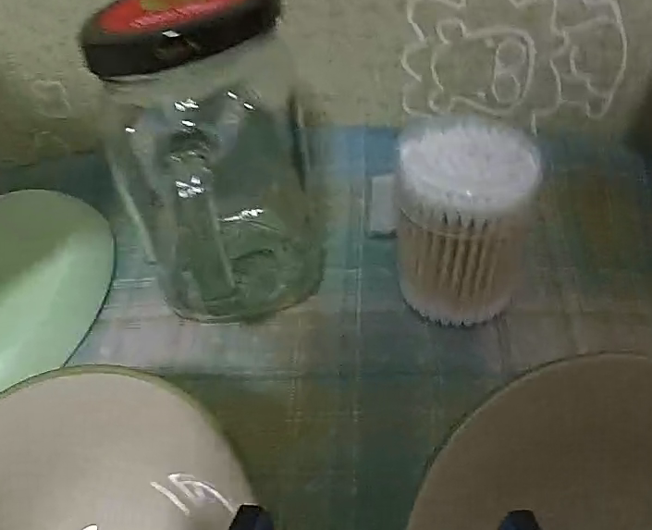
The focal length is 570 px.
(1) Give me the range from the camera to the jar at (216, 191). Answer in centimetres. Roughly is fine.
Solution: 19 centimetres
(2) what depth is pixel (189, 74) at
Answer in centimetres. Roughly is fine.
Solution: 17 centimetres
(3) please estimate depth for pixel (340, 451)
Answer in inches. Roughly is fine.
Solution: 8 inches
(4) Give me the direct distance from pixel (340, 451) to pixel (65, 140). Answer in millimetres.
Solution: 281 millimetres
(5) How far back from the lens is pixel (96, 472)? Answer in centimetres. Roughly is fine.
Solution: 16 centimetres
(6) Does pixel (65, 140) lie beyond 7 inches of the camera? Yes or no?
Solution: yes
